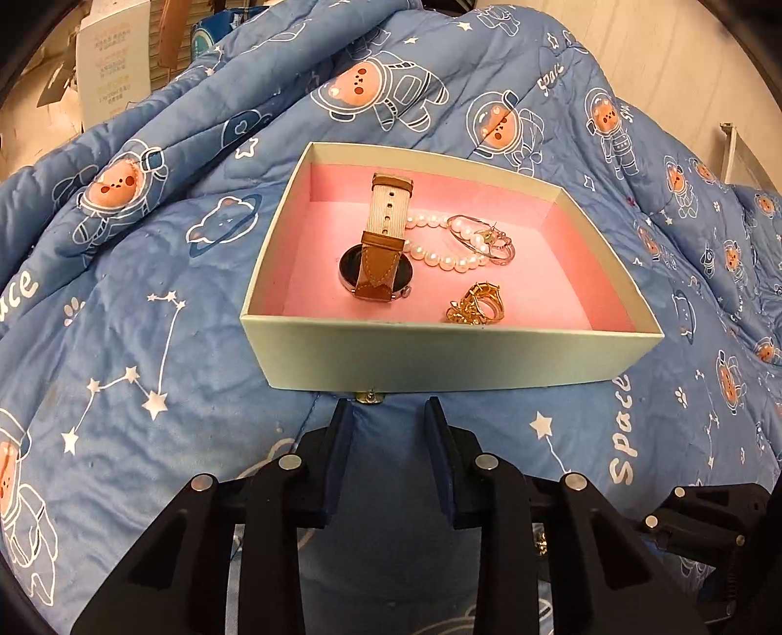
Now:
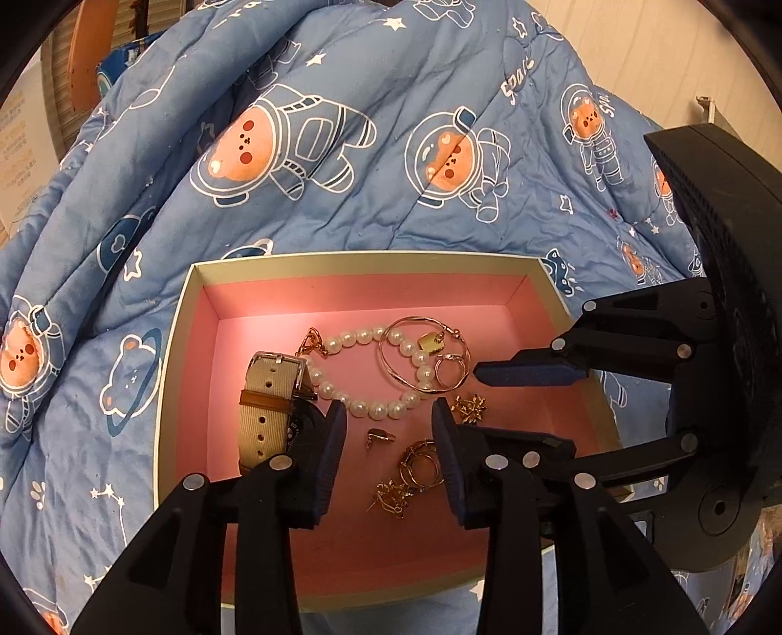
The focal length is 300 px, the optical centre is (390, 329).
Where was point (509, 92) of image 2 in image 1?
[543, 86]
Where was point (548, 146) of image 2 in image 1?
[574, 135]
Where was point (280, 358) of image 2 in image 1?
[395, 171]
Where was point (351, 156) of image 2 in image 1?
[430, 108]
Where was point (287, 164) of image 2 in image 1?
[386, 102]
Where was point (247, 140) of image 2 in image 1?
[361, 80]
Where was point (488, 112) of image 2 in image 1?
[528, 97]
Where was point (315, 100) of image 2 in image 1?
[411, 65]
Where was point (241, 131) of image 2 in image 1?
[356, 73]
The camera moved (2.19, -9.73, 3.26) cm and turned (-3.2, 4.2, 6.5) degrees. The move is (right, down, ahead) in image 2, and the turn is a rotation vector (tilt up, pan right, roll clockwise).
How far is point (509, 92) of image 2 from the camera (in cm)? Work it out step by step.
Match in image 1: (543, 86)
Lens distortion: too large to triangulate
Depth ≈ 17.8 cm
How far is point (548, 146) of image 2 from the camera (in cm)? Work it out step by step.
Match in image 1: (574, 135)
Lens distortion: too large to triangulate
Depth ≈ 23.5 cm
